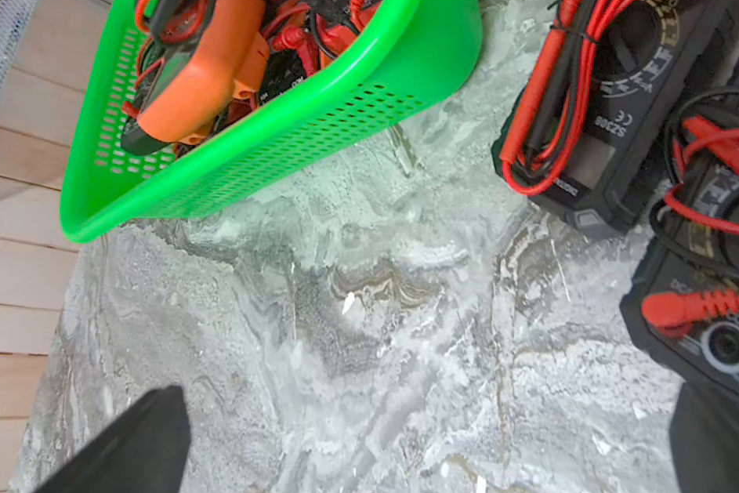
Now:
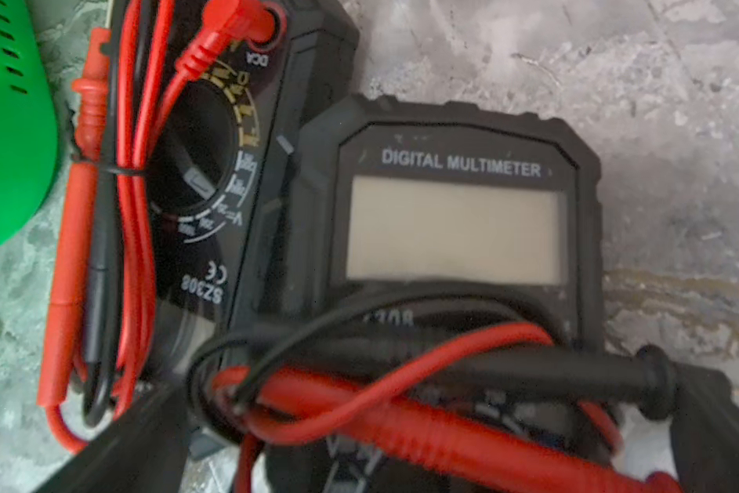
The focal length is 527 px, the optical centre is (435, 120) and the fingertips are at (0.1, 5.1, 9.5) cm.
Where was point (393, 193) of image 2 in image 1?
out of view
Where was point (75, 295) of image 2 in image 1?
[535, 105]
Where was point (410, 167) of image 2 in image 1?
out of view
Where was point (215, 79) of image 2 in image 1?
[650, 1]
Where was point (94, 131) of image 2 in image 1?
[569, 14]
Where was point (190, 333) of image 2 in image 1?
[595, 152]
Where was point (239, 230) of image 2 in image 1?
[648, 95]
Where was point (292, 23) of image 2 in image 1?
out of view
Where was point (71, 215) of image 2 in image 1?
[544, 58]
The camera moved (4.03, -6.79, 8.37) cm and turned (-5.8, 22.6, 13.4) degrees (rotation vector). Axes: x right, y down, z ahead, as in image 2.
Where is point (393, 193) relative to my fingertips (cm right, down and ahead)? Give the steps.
Match in image 1: out of view, so can't triangulate
Depth by eye ≈ 10.3 cm
Right of the camera = (x - centre x) * depth / focal length = (393 - 435) * 10.3 / 527 = -0.8 cm
Down from the camera = (y - centre y) * depth / focal length = (193 - 120) * 10.3 / 527 = 1.4 cm
Offset = (right, down, depth) - fingertips = (-0.8, 1.4, 10.3) - (0.1, 5.1, 9.5) = (-0.9, -3.7, 0.8) cm
If I closed now, would that point be between the fingertips? no
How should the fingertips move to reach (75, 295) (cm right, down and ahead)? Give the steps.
Match in image 1: (535, 105)
Lens distortion: small
Without the rotation = (535, 105) rotated by (5.8, -22.6, -13.4) degrees = (313, 52)
Parallax in y = 52 - 295 = -243 px
Pixels from centre = 52 - 120 = -68 px
Depth = (focal length * move down - pixels from centre * move ahead) / parallax = (527 * (-6.79) - (-68) * 8.37) / (-243) = (-3578.33 - (-569.16)) / (-243) = -3009.17 / (-243) = 12.4 cm
Right of the camera ≈ -8.5 cm
Down from the camera ≈ 3.9 cm
Offset = (right, down, depth) - fingertips = (-8.5, 3.9, 12.4) - (0.1, 5.1, 9.5) = (-8.6, -1.2, 2.9) cm
If I closed now, would that point be between the fingertips? no
